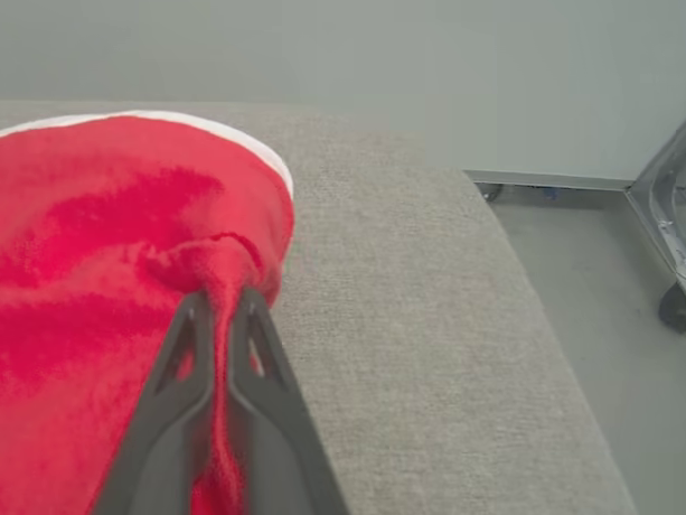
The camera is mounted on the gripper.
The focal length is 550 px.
Prompt: Camera-wise, point (150,84) or point (77,366), which is closer?
Response: point (77,366)

Prompt: Camera-wise, point (646,112) or point (381,241), which is closer?
Response: point (381,241)

Prompt: Camera-wise, point (432,402) or point (351,46), which is closer?
Response: point (432,402)

Prompt: So is point (349,92) further from the camera than 44 cm, would you say?
Response: yep

Prompt: Q: distance between point (381,241) and point (432,402)? Round it.
Response: ~8 cm

